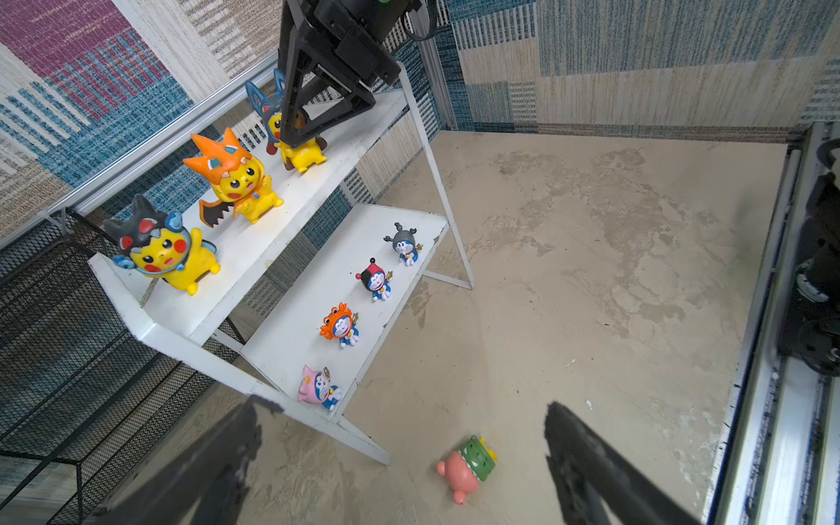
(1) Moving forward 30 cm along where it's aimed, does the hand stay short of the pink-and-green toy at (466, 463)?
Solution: Nope
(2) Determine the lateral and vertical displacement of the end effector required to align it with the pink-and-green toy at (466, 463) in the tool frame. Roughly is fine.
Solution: Right by 8 cm / down by 27 cm
